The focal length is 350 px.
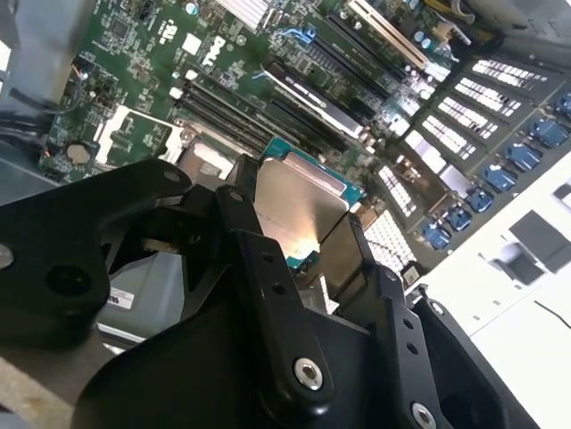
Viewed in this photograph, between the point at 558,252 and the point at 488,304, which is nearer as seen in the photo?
the point at 558,252

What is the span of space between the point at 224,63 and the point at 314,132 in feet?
0.341

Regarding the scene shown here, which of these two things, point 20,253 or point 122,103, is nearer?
point 20,253

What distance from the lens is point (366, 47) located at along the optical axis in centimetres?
29.6

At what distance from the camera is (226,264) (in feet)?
0.294

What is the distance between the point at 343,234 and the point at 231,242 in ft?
0.205

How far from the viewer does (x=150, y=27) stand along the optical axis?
0.288 meters

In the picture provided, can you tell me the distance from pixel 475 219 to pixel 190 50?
266 mm

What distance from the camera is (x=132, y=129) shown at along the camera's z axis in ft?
1.091

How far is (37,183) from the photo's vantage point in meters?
0.338

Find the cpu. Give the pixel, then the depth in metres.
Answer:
[294, 215], 0.146 metres

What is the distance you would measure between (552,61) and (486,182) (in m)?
0.089

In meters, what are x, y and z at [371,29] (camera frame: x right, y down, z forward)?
(0.073, -0.155, 0.295)

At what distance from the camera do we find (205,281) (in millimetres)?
96

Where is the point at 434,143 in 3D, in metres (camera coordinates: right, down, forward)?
(0.132, -0.062, 0.309)

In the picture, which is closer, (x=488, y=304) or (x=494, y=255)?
(x=494, y=255)

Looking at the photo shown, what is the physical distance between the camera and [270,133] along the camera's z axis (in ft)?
1.116

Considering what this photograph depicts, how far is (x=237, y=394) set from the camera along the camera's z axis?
6.2cm
